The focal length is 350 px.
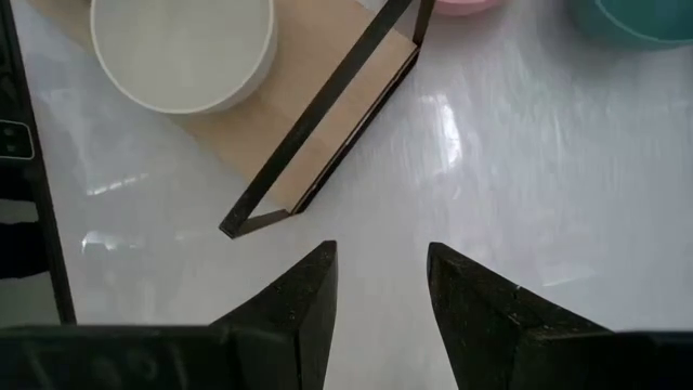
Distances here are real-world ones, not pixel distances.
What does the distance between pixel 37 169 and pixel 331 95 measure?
16.61 inches

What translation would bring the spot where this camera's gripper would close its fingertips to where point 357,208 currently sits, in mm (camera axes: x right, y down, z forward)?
(-1, -5, 276)

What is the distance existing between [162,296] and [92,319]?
9.9 centimetres

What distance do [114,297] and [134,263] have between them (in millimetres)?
51

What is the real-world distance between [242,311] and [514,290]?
0.06 meters

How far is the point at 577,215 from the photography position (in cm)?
36.4

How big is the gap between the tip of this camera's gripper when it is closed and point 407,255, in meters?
0.28

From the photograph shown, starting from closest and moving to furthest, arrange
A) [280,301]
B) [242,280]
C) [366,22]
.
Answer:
[280,301] < [366,22] < [242,280]

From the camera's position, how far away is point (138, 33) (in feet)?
0.94

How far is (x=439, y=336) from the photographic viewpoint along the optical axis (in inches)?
15.13

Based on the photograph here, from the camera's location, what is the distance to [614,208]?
0.36 meters

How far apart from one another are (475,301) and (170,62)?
1.057 feet

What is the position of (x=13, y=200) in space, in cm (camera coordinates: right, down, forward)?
(-40.4, 0.5, 41.5)

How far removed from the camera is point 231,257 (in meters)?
0.40

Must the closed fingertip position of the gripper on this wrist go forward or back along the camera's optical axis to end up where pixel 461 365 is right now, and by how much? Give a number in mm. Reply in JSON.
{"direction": "back", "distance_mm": 29}

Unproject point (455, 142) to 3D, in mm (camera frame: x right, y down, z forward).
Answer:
(113, -58, 372)

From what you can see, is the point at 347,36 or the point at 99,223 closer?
the point at 347,36

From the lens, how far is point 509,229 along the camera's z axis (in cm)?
37.1

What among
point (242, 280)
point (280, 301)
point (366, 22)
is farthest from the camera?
point (242, 280)

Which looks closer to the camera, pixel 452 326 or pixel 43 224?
pixel 452 326

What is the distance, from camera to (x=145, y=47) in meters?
0.29

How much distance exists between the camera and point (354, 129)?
34.0cm

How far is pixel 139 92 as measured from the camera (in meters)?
0.28

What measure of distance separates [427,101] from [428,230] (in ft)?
0.46

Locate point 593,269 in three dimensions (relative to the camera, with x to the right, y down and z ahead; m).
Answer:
(0.258, 0.077, 0.365)

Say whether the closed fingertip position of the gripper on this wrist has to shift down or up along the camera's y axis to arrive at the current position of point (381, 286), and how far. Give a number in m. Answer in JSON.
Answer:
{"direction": "down", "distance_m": 0.081}

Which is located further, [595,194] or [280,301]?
[595,194]
